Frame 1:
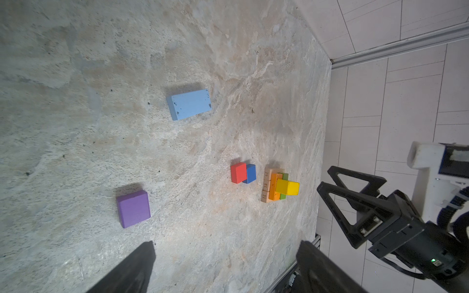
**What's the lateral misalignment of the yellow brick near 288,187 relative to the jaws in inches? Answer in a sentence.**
In the left-right direction, the yellow brick near 288,187 is displaced from the claw by 5.5 inches right.

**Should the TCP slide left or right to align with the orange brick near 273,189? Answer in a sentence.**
In this image, the orange brick near 273,189 sits on the gripper's right.

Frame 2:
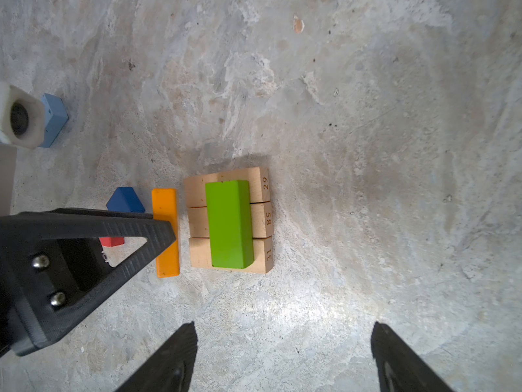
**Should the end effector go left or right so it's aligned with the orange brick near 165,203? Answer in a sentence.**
In this image, the orange brick near 165,203 sits on the gripper's left.

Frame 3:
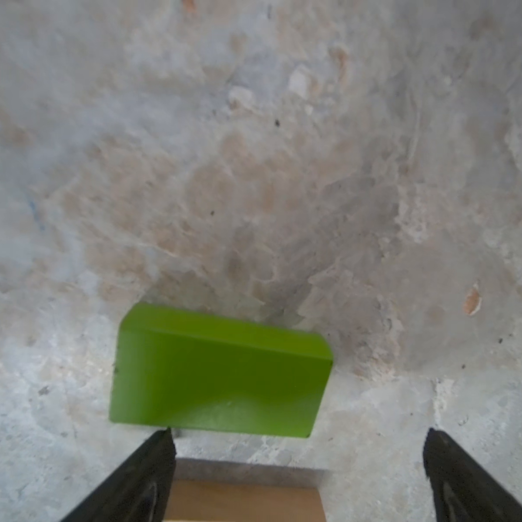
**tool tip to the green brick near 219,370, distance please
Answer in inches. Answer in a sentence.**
From the fingertips, the distance to the green brick near 219,370 comes to 1.4 inches.

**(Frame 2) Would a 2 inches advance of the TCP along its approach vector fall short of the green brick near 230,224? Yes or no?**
yes

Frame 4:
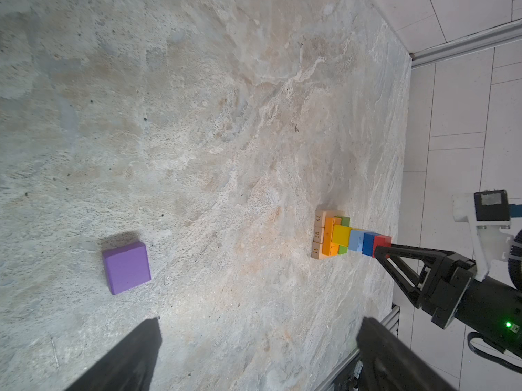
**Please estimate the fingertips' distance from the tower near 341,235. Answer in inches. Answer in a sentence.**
The Euclidean distance from the gripper fingertips to the tower near 341,235 is 11.7 inches.

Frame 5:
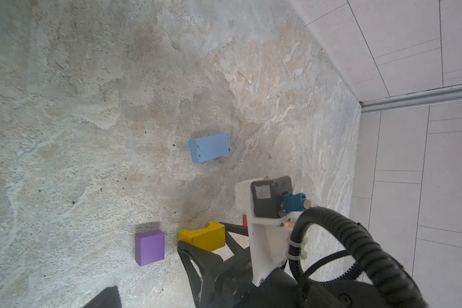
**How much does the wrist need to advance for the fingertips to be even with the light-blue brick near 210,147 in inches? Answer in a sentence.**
Depth-wise, along the approach, the light-blue brick near 210,147 lies in front of the fingers by 8.0 inches.

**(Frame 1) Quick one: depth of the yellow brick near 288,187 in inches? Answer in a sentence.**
The yellow brick near 288,187 has a depth from the camera of 14.1 inches.

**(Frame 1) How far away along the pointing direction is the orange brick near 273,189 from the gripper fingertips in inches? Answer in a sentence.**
Along the gripper's pointing direction, the orange brick near 273,189 lies ahead of the fingertips by 9.6 inches.

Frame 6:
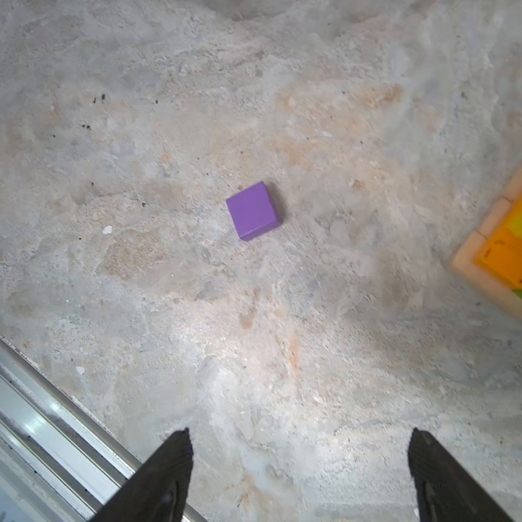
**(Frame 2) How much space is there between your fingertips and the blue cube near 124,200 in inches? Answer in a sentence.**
The gap from the gripper tips to the blue cube near 124,200 is around 8.3 inches.

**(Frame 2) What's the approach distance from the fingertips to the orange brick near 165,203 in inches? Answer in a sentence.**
Measured along the approach axis, the fingertips are short of the orange brick near 165,203 by 3.0 inches.

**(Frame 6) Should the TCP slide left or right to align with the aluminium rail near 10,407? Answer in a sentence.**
The lateral correction needed for the aluminium rail near 10,407 is to the left.

